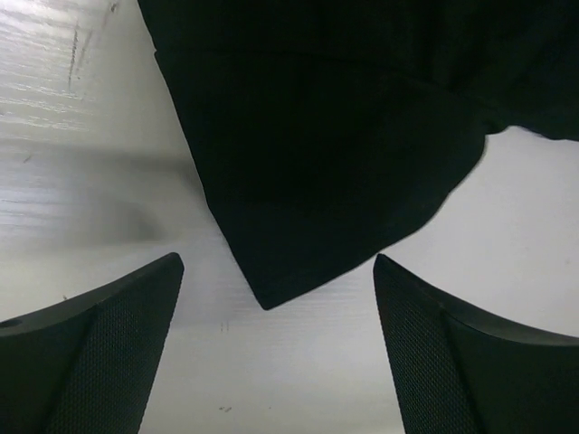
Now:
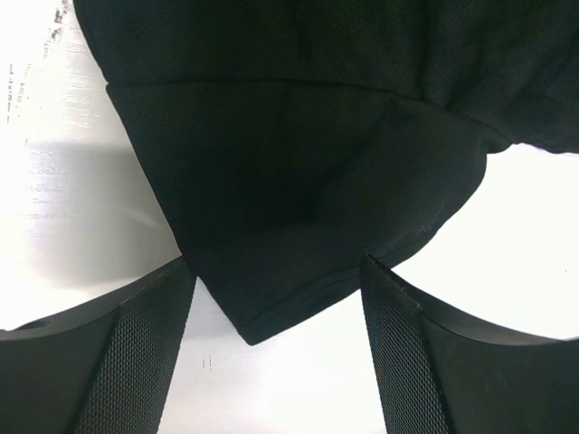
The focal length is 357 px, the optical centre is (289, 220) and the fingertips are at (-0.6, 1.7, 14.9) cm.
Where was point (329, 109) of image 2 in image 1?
[344, 83]
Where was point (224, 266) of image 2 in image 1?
[246, 228]
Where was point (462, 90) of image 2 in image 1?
[465, 73]
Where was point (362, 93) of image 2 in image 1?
[374, 70]
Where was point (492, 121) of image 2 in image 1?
[491, 104]
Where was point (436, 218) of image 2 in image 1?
[440, 192]
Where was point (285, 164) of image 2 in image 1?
[302, 132]
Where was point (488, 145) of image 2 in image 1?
[487, 126]
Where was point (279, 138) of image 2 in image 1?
[297, 107]
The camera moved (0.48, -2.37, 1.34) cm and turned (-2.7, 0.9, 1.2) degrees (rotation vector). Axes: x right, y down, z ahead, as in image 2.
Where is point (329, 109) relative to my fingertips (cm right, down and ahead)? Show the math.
Same point in image 1: (344, 83)
Lens distortion: small
Corrected for the turn = (344, 83) rotated by (2.7, -0.9, -1.2) degrees = (336, 63)
Parallax in y = 63 - 109 = -46 px
Pixels from centre = 63 - 220 = -157 px
Depth = (focal length * move down - pixels from centre * move ahead) / parallax = (357 * (-2.37) - (-157) * 1.34) / (-46) = (-846.09 - (-210.38)) / (-46) = -635.71 / (-46) = 13.8 cm
Right of the camera = (x - centre x) * depth / focal length = (329 - 289) * 13.8 / 357 = 1.5 cm
Down from the camera = (y - centre y) * depth / focal length = (109 - 220) * 13.8 / 357 = -4.3 cm
Offset = (right, down, depth) - fingertips = (1.5, -4.3, 13.8) - (-0.6, 1.7, 14.9) = (2.1, -6.0, -1.1) cm
Is that point where the fingertips would close? no
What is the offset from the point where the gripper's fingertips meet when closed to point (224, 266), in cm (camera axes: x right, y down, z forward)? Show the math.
Same point in image 1: (246, 228)
Lens distortion: small
Corrected for the turn = (246, 228) rotated by (2.7, -0.9, -1.2) degrees = (240, 212)
Parallax in y = 212 - 266 = -54 px
Pixels from centre = 212 - 220 = -8 px
Depth = (focal length * move down - pixels from centre * move ahead) / parallax = (357 * (-2.37) - (-8) * 1.34) / (-54) = (-846.09 - (-10.72)) / (-54) = -835.37 / (-54) = 15.5 cm
Right of the camera = (x - centre x) * depth / focal length = (224 - 289) * 15.5 / 357 = -2.8 cm
Down from the camera = (y - centre y) * depth / focal length = (266 - 220) * 15.5 / 357 = 2.0 cm
Offset = (right, down, depth) - fingertips = (-2.8, 2.0, 15.5) - (-0.6, 1.7, 14.9) = (-2.2, 0.3, 0.6) cm
Is that point where the fingertips would close? maybe
